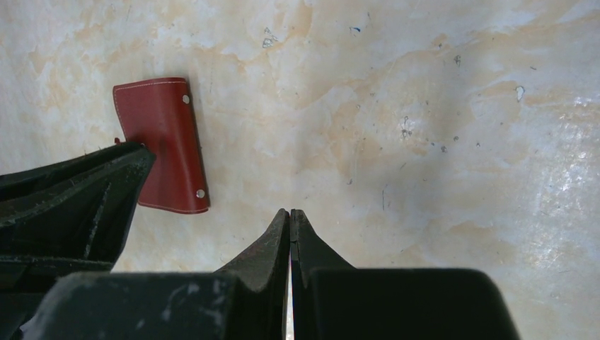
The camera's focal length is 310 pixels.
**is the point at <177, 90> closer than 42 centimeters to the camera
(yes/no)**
yes

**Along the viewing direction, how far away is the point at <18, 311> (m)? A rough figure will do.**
Depth: 0.15 meters.

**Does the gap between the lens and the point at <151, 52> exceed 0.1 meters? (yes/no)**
yes

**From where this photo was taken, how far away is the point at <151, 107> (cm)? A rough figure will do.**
I'd say 23 centimeters.

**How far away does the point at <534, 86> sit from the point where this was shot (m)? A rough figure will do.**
The depth is 0.13 meters.

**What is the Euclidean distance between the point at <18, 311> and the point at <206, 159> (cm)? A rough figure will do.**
roughly 14 centimeters

